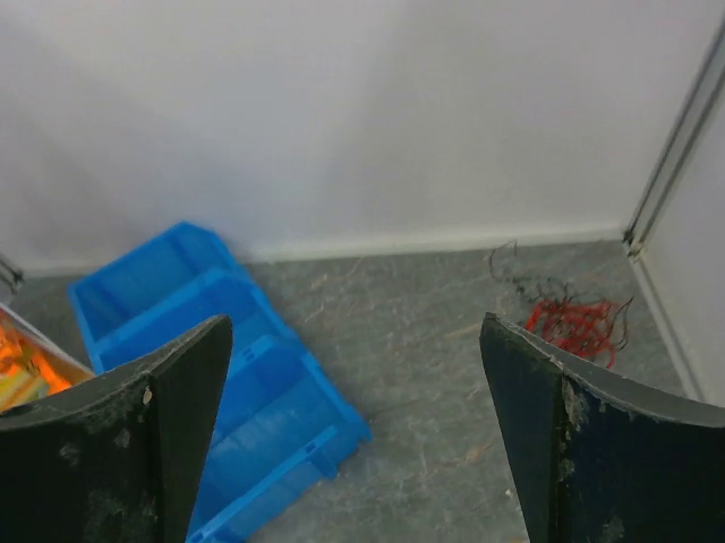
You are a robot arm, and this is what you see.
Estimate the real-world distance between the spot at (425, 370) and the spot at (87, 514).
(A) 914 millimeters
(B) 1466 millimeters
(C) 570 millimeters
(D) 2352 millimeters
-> (C) 570 millimeters
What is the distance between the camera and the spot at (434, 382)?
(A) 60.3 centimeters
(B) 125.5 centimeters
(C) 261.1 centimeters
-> (A) 60.3 centimeters
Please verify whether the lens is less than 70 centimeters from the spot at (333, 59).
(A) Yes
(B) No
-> (A) Yes
